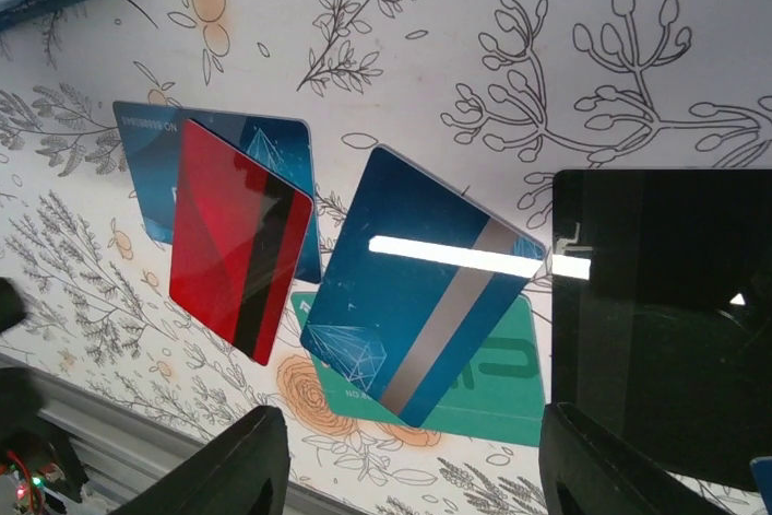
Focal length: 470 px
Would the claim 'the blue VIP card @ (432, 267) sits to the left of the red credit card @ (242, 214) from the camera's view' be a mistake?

Yes

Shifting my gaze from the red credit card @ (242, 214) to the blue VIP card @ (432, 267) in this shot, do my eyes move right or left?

Right

